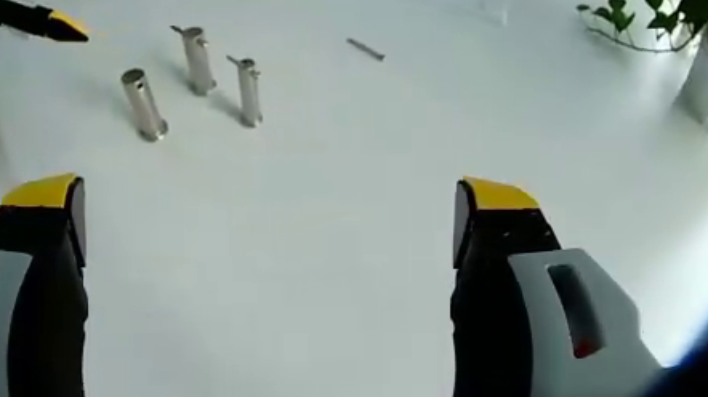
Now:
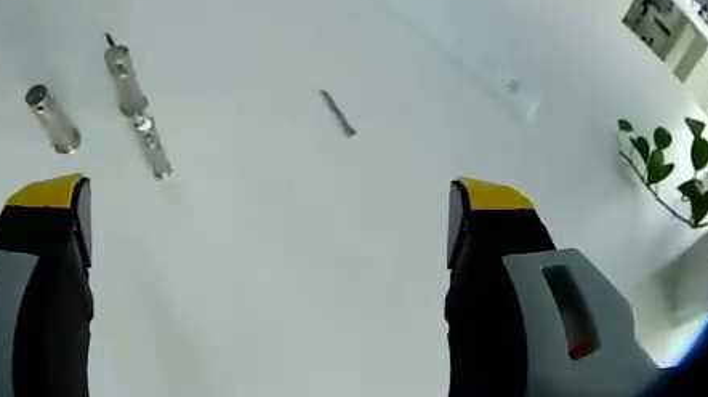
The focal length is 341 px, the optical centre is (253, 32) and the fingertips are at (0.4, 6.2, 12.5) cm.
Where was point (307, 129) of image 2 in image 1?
[346, 65]
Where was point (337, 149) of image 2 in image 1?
[373, 74]
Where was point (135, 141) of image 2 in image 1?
[217, 106]
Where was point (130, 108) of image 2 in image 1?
[203, 86]
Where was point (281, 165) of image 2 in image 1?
[341, 90]
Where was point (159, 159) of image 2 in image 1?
[253, 101]
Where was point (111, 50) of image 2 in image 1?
[184, 34]
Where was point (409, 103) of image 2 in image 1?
[411, 31]
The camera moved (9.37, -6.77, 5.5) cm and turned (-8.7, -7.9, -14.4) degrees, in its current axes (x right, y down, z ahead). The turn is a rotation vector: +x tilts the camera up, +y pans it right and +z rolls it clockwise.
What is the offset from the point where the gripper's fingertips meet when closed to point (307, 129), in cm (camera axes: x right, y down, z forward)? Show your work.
Match in image 1: (346, 65)
Lens distortion: small
Without the rotation = (346, 65) rotated by (8.7, 7.9, 14.4) degrees = (392, 43)
Parallax in y = 43 - 129 = -86 px
Pixels from centre = 43 - 32 = 11 px
Depth = (focal length × move down - pixels from centre × move ahead) / parallax = (341 × (-6.77) - 11 × 5.5) / (-86) = (-2308.57 - 60.5) / (-86) = -2369.07 / (-86) = 27.5 cm
Right of the camera ≈ 4.5 cm
Down from the camera ≈ 8.2 cm
Offset = (right, down, depth) - fingertips = (4.5, 8.2, 27.5) - (0.4, 6.2, 12.5) = (4.1, 2.0, 15.0) cm
Between the fingers? no
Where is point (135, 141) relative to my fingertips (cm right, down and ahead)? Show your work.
Match in image 1: (217, 106)
Lens distortion: too large to triangulate
Depth by eye ≈ 24.8 cm
Right of the camera ≈ -9.3 cm
Down from the camera ≈ 8.6 cm
Offset = (right, down, depth) - fingertips = (-9.3, 8.6, 24.8) - (0.4, 6.2, 12.5) = (-9.7, 2.4, 12.3) cm
Between the fingers? no
